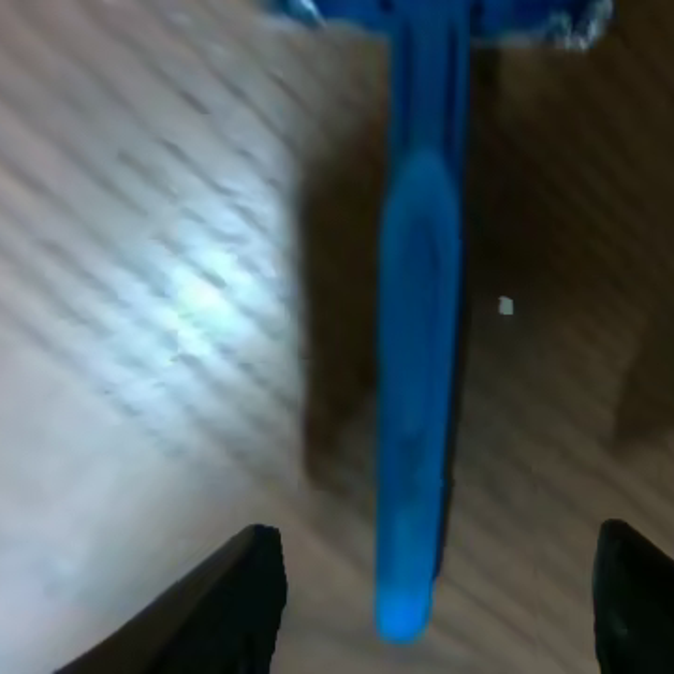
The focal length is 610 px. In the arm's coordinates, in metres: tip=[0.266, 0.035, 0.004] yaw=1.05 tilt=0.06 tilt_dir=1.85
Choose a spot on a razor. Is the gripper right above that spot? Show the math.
Razor: at (422, 337)
Spot straight below the gripper: (414, 516)
Offset right in the image ≈ 0.001 m
Offset up in the image ≈ 0.032 m
Image right, in the arm's axes = (cos(yaw), sin(yaw)) = (cos(1.05), sin(1.05)) = (0.498, 0.867)
Image up, in the arm's axes = (-sin(yaw), cos(yaw)) = (-0.867, 0.498)
Move = offset right * image right + offset up * image up = 0.001 * (0.498, 0.867) + 0.032 * (-0.867, 0.498) = (-0.027, 0.017) m
Target = tip + move = (0.266, 0.035) + (-0.027, 0.017) = (0.239, 0.052) m
Length of the move = sqrt((-0.027)^2 + 0.017^2) = 0.032 m
Lined up (within 0.02 m)? 0.032 >= 0.02, so no
